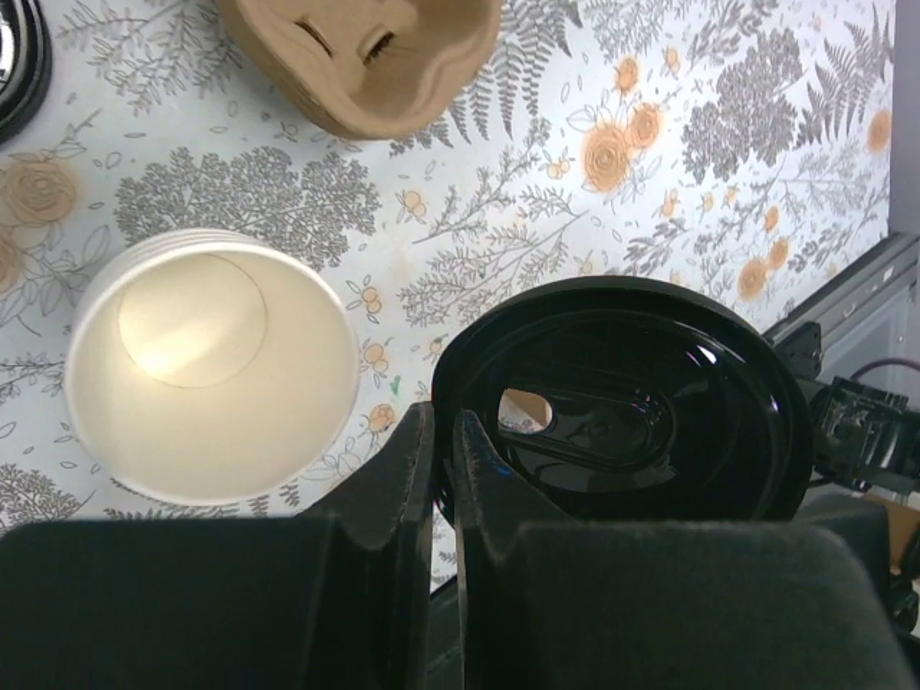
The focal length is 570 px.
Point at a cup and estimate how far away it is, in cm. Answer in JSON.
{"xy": [212, 367], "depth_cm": 25.9}
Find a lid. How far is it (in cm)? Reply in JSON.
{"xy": [682, 423], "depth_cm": 13.4}
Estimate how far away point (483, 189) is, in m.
0.353
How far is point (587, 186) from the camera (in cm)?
39.3
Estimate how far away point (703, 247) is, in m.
0.472
